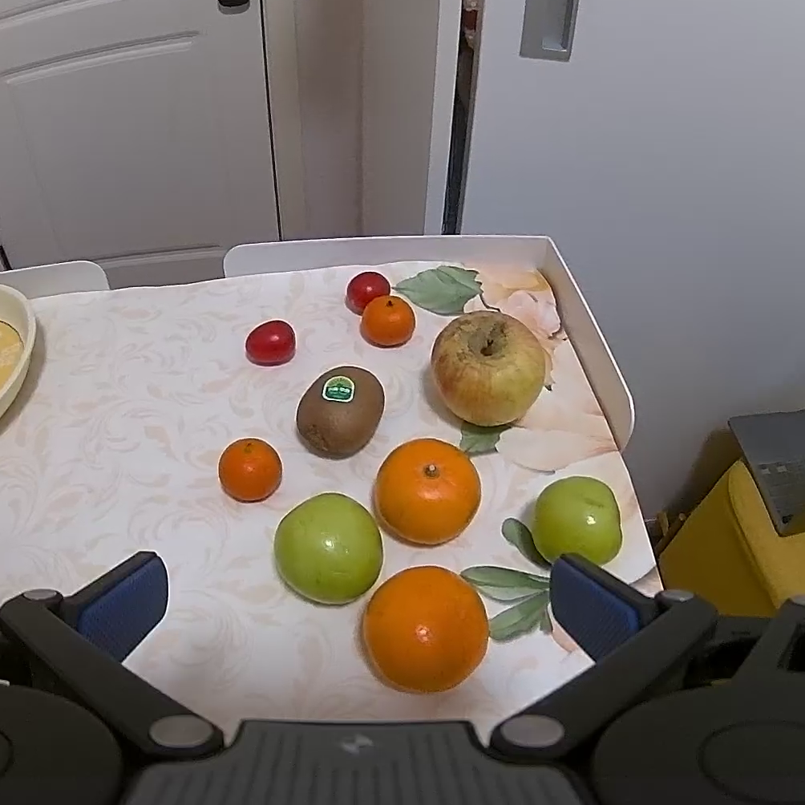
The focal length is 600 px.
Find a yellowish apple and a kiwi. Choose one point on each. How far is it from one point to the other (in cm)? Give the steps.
Yellowish apple: at (487, 368), depth ~ 35.0 cm
Kiwi: at (341, 411), depth ~ 35.5 cm
Offset across the image ~ 9.1 cm
Depth offset = 35.5 - 35.0 = 0.5 cm
Distance = sqrt(offset across the image**2 + depth offset**2) = sqrt(9.1**2 + 0.5**2) = 9.1 cm
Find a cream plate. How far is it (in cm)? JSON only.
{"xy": [21, 325], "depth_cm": 43.7}
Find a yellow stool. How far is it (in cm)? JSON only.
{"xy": [714, 533], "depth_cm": 80.2}
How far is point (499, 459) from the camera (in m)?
0.372
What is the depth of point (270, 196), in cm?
135.8
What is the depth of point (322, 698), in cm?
27.6
